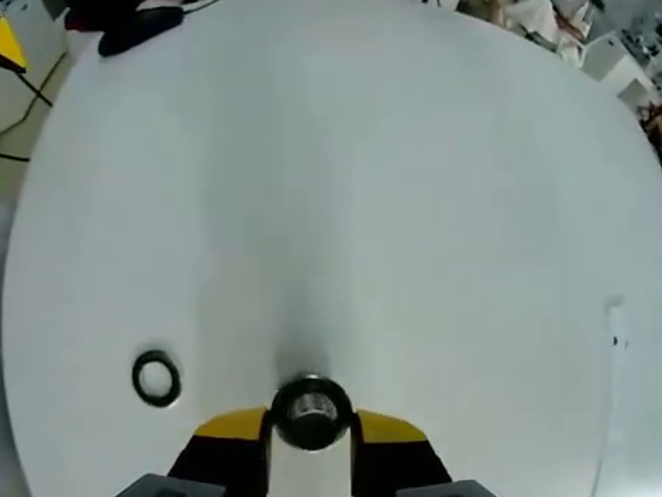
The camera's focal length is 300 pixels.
Compared with the point at (438,400), is the point at (442,227) closer to the camera?
a) No
b) Yes
=> a)
Can you see whether the point at (273,27) or the point at (144,458) is farther from the camera?
a) the point at (273,27)
b) the point at (144,458)
=> a)
Give the 3D distance separating the point at (413,249) and the large washer seen at (175,390).
a) 17.0 cm
b) 35.7 cm
c) 3.8 cm
d) 8.1 cm
=> a)
How far from the camera would you say the large washer seen at (175,390) is?
a) 8.9 cm
b) 22.6 cm
c) 14.2 cm
=> c)
